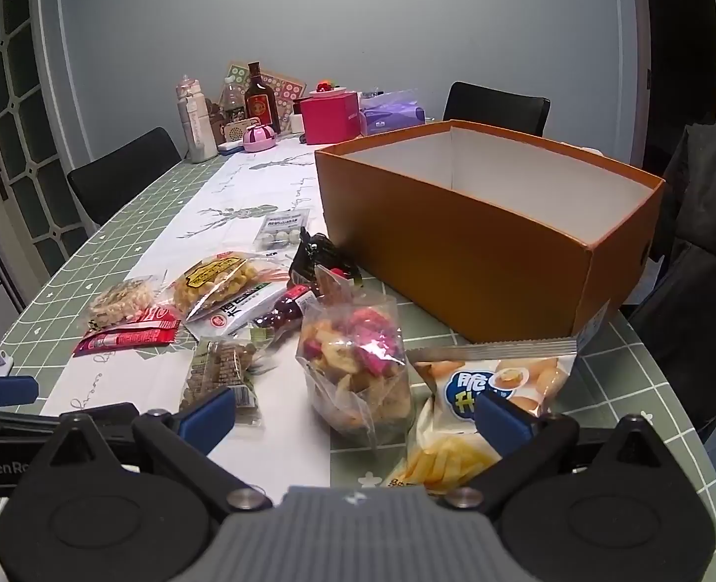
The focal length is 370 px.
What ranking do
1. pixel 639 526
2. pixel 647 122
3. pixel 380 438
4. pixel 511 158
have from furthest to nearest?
pixel 647 122
pixel 511 158
pixel 380 438
pixel 639 526

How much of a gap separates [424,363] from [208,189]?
0.647m

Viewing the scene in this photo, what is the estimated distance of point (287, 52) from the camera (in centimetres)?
97.7

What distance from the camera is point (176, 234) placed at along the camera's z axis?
53.3 centimetres

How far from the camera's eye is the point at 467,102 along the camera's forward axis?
867 mm

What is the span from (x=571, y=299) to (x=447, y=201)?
4.10 inches

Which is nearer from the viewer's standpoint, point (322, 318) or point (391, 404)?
point (391, 404)

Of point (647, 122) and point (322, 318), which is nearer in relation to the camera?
point (322, 318)

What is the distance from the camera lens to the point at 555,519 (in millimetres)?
45

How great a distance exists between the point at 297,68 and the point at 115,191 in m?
0.655

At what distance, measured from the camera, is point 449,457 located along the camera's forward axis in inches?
6.50

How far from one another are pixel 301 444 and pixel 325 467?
2.4 centimetres

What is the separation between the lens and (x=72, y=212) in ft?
4.368

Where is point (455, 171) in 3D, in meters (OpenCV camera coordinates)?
(0.136, -0.168, 0.489)

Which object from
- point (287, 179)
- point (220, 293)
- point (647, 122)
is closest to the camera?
point (220, 293)

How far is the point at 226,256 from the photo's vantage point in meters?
0.376

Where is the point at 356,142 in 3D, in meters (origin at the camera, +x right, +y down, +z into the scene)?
(-0.002, -0.165, 0.390)

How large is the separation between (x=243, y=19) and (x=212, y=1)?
130 mm

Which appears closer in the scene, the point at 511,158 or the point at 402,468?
the point at 402,468

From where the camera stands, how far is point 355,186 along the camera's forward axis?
33.0 cm

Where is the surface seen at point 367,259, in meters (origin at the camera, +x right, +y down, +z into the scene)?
(0.009, -0.031, 0.368)

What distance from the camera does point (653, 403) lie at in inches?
7.88

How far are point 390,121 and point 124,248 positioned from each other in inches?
25.72
